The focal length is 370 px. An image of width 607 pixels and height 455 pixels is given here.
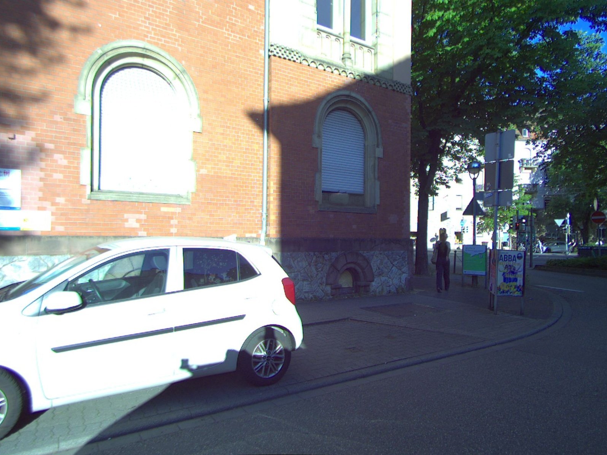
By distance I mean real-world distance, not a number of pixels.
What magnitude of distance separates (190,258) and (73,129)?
13.6 ft

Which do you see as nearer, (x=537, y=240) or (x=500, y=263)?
(x=500, y=263)

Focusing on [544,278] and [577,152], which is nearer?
[544,278]

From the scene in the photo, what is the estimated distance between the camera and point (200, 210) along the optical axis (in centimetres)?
728

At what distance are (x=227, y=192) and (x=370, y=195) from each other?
3834 millimetres

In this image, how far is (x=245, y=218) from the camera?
7849 mm

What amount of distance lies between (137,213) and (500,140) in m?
7.52

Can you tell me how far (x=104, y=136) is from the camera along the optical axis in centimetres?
655

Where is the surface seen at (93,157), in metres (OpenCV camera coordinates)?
(-3.67, -1.18, 6.35)

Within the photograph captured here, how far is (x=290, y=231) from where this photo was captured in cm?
821

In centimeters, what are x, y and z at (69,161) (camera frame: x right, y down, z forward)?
(-391, -106, 605)

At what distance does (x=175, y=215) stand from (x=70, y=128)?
87.5 inches

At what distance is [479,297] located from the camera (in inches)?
369

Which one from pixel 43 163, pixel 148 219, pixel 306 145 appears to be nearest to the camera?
pixel 43 163

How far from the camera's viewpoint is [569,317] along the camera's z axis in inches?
296

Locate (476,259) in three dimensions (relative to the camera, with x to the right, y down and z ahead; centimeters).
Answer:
(522, 93, 1161)

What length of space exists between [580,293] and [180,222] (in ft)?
35.0

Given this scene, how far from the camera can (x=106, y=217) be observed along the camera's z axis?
20.8 ft

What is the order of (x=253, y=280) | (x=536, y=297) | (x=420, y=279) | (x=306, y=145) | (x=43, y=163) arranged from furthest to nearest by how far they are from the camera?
(x=420, y=279) > (x=536, y=297) > (x=306, y=145) > (x=43, y=163) > (x=253, y=280)

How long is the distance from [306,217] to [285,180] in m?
0.96

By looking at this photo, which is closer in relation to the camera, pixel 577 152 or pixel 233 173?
pixel 233 173

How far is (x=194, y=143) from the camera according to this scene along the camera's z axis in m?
7.26

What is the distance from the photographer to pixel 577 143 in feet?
58.9
